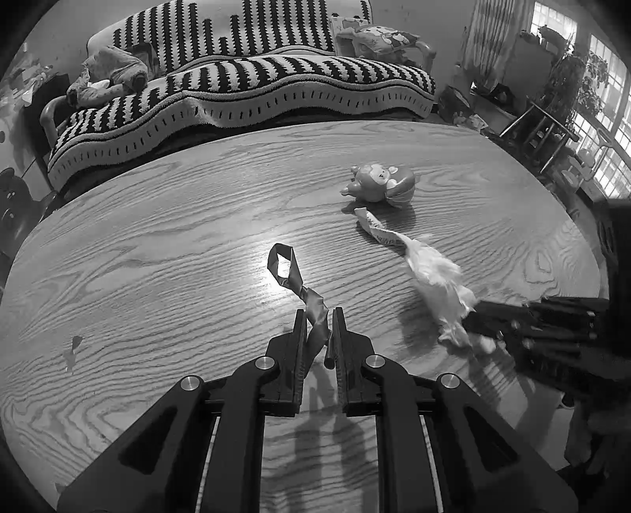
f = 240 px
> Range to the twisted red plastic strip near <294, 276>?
13.7 cm.
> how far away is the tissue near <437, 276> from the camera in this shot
15.7 cm.
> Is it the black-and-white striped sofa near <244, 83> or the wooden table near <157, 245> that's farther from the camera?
The black-and-white striped sofa.
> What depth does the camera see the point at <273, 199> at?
25.8 cm.
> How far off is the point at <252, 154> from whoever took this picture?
31.3 cm.
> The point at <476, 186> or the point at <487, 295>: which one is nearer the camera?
The point at <487, 295>.
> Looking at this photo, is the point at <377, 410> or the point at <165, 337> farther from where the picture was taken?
The point at <165, 337>.
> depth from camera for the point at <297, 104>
71.1 cm.
